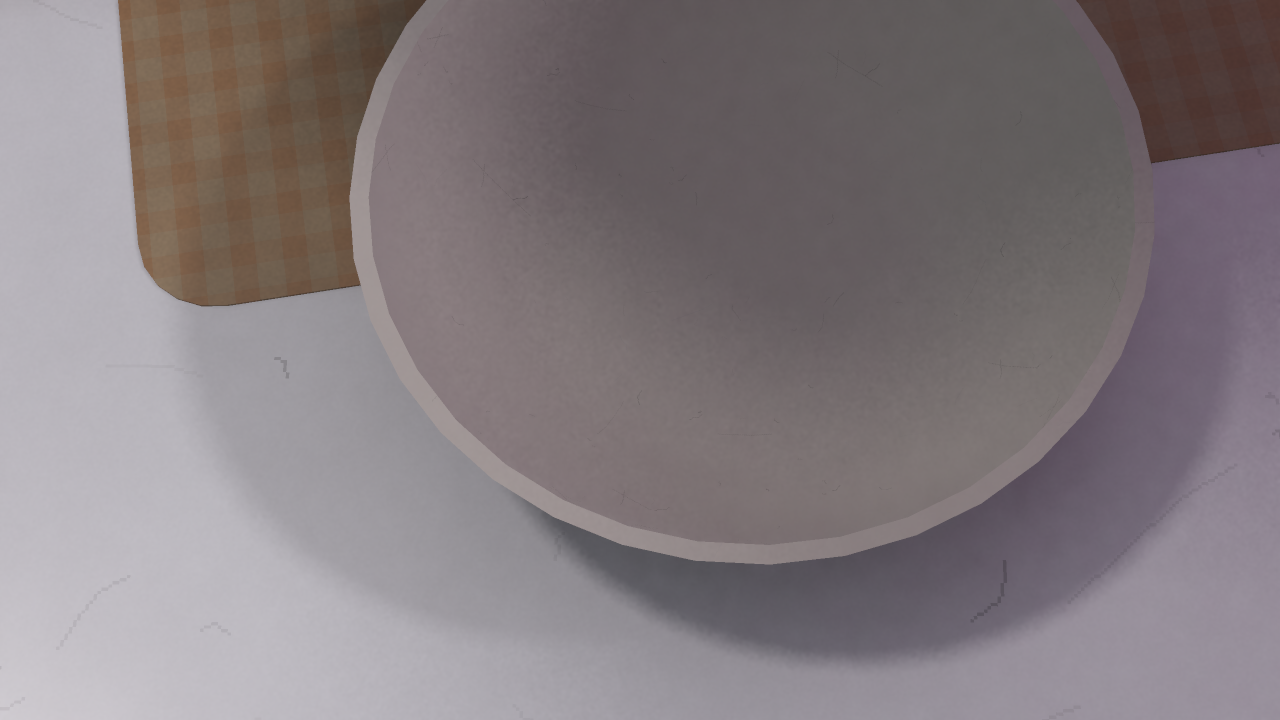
- depth to the spot at pixel (891, 432) (cm): 37
- range to the spot at pixel (800, 535) (cm): 35
- the bowl at (752, 255) depth (cm): 39
- viewer distance to the spot at pixel (584, 401) (cm): 38
- viewer distance to the spot at pixel (897, 355) (cm): 38
